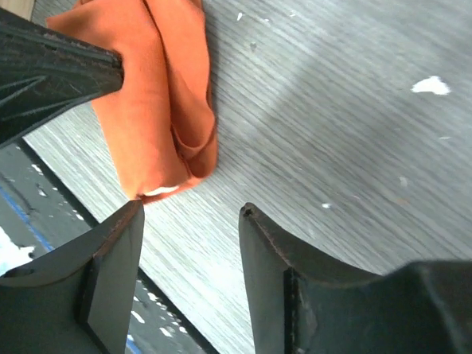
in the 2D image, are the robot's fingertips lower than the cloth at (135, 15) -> Yes.
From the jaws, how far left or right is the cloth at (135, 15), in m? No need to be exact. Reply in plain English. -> The arm's lateral step to align the jaws with the cloth at (135, 15) is 0.03 m to the left.
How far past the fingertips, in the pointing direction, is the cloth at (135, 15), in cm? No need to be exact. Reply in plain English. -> For the fingertips to be even with the cloth at (135, 15), the arm must advance 8 cm.
